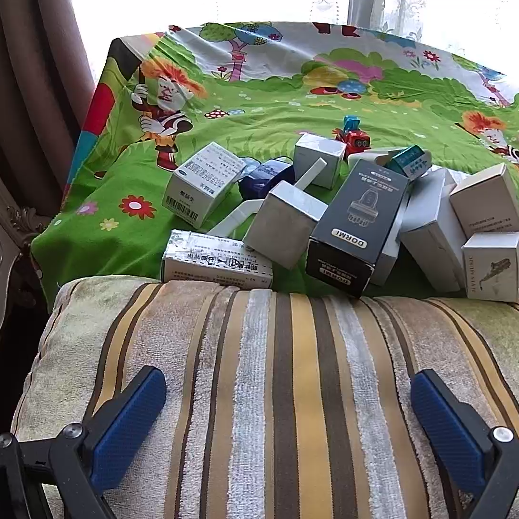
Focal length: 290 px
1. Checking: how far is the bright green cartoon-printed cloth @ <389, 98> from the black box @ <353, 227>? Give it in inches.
~18.4 inches
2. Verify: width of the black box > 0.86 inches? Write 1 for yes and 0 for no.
1
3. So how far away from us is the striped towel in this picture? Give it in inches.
~4.1 inches
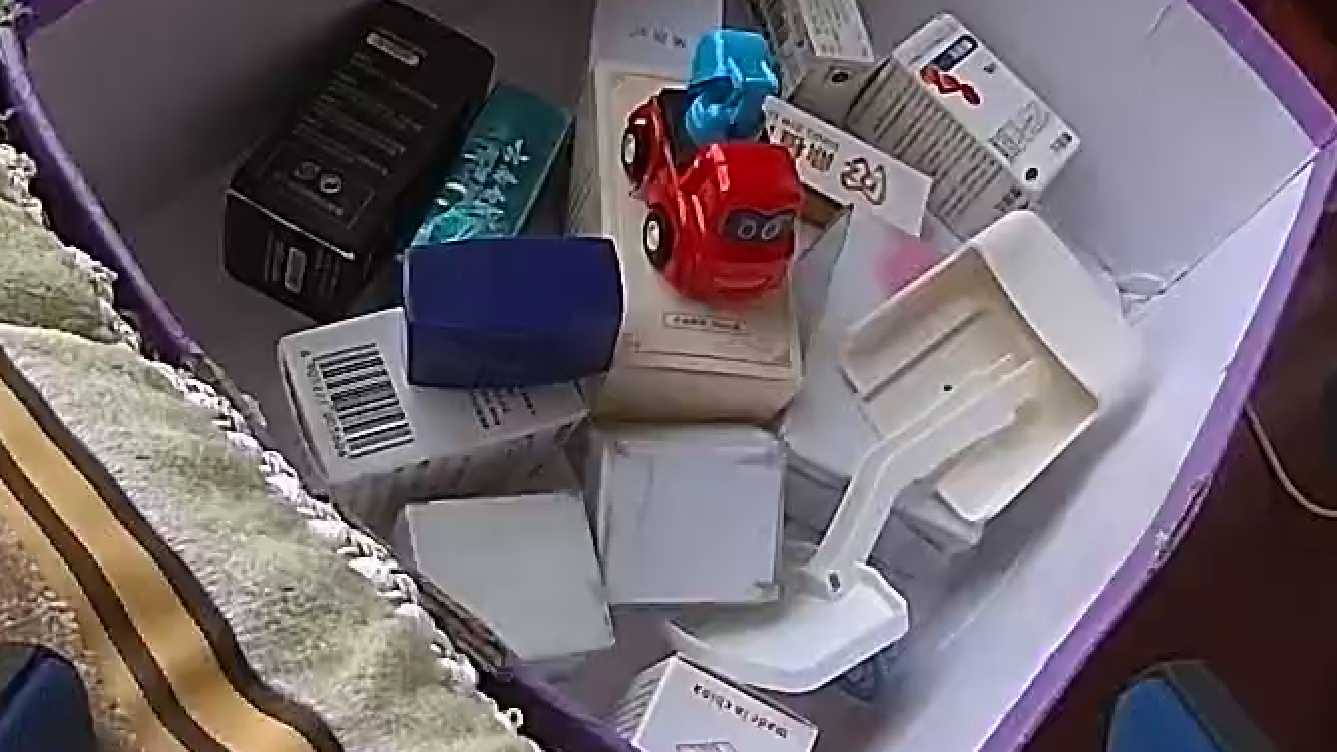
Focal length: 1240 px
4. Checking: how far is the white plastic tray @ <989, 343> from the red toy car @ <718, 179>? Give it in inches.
~4.1 inches
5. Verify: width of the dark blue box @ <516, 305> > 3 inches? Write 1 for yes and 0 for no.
0
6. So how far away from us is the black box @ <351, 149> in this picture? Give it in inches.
~12.3 inches
